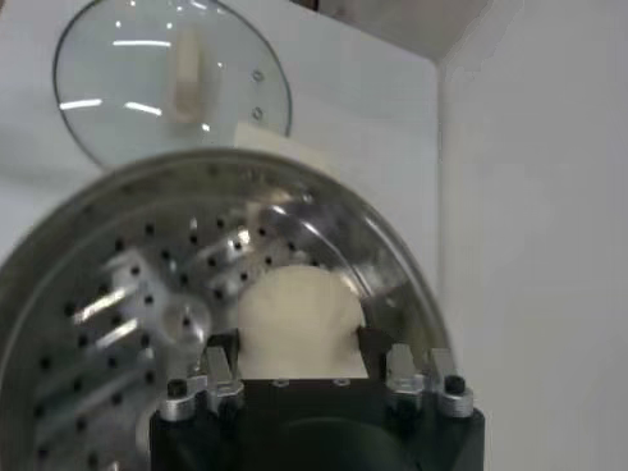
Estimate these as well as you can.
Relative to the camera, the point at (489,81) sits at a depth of sixty-one centimetres.
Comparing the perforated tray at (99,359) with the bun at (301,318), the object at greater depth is the perforated tray.
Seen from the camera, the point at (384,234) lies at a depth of thirty-one centimetres.
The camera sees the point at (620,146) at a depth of forty-three centimetres.
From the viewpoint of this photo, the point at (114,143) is forty-six centimetres away.
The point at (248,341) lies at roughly twenty-three centimetres from the camera.
